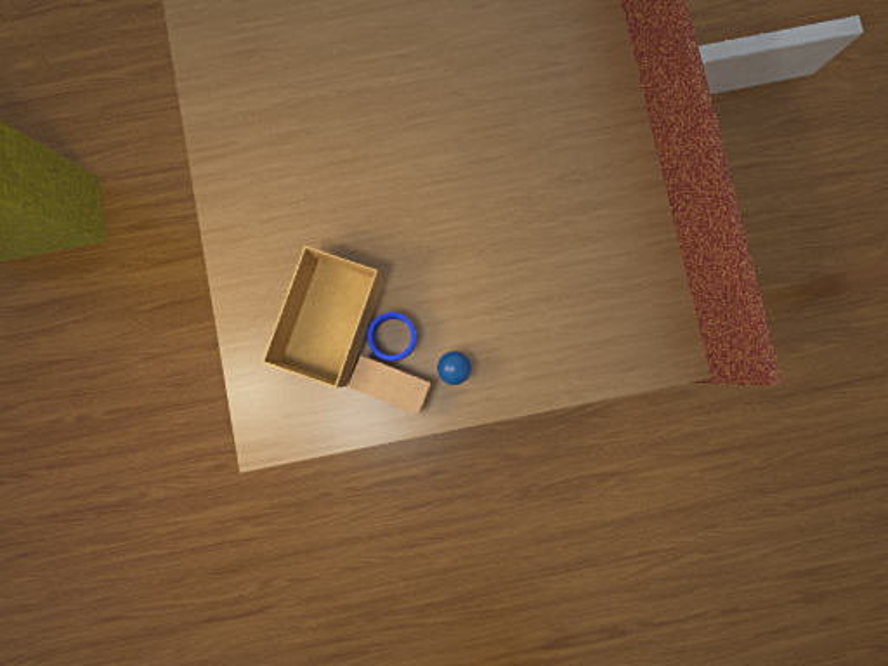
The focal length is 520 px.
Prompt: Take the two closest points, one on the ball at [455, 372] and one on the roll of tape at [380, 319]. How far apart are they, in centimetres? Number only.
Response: 5.6

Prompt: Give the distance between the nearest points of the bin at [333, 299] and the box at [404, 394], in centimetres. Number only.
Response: 1.2

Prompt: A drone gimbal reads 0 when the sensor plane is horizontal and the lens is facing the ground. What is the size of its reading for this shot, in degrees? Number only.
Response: 5

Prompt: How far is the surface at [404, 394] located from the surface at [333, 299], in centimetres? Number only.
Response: 24.8

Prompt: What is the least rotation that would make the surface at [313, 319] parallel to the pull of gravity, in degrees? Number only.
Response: 90

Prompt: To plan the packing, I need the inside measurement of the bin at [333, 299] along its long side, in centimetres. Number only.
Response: 22.1

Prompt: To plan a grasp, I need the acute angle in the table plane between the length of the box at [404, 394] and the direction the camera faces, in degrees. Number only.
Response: 66

